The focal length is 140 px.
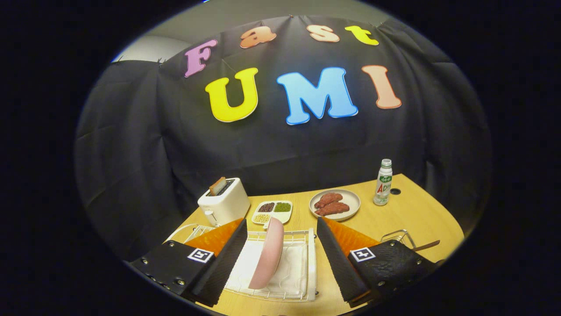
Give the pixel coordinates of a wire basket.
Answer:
(396,237)

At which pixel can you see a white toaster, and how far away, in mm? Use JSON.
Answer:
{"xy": [224, 202], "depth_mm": 443}

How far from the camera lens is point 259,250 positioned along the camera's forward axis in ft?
1.16

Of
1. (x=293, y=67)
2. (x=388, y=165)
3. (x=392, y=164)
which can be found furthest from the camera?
(x=392, y=164)

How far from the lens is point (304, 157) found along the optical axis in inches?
28.21

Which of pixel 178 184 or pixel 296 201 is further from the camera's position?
pixel 178 184

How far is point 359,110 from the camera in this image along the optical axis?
60.1cm

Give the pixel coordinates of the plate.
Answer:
(268, 254)

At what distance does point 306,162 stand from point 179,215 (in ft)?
3.26

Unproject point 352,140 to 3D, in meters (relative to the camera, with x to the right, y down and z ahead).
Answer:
(0.338, -0.136, 0.657)

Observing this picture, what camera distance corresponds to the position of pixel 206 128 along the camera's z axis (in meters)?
0.71

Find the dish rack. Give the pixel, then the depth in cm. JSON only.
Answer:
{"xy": [302, 263], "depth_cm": 28.3}

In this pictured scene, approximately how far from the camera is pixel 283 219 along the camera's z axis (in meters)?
0.50

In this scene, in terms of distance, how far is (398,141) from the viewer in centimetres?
60.9

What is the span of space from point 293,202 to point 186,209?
33.80 inches

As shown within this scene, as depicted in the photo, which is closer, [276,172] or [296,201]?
[296,201]

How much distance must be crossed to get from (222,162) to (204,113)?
0.35 metres

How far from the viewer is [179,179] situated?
2.741ft

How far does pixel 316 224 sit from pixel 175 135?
993 mm

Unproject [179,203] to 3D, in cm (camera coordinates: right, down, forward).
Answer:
(-78.2, 33.8, 82.5)

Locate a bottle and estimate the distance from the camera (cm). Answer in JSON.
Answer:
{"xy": [384, 182], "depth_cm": 41.0}

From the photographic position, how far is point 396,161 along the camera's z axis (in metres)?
0.65

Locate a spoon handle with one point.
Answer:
(427, 245)
